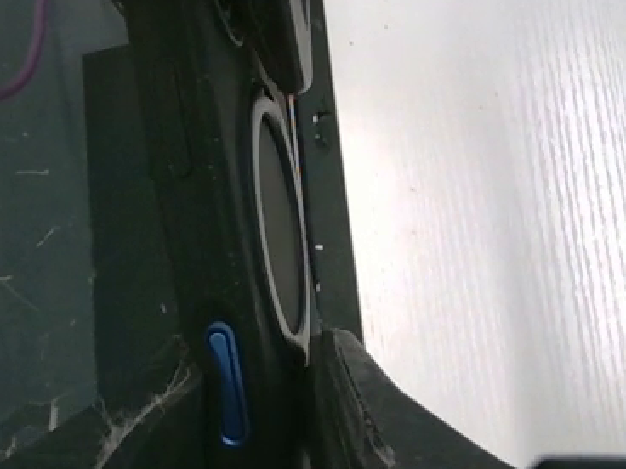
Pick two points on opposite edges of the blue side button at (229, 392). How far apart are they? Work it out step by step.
Physical size ≈ 1.9 cm
Edge pixels: (219, 321), (237, 446)
Size in the image = √((237 − 219)² + (446 − 321)²) = 126 px
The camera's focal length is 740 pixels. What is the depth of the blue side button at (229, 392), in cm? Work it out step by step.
Depth = focal length × physical size ÷ size in the image = 740 × 1.9 ÷ 126 = 11.2 cm
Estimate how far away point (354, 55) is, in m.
0.432
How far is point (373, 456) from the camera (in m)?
0.080
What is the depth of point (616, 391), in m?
0.362
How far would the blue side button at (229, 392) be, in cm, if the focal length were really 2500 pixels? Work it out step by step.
Depth = focal length × physical size ÷ size in the image = 2500 × 1.9 ÷ 126 = 37.7 cm
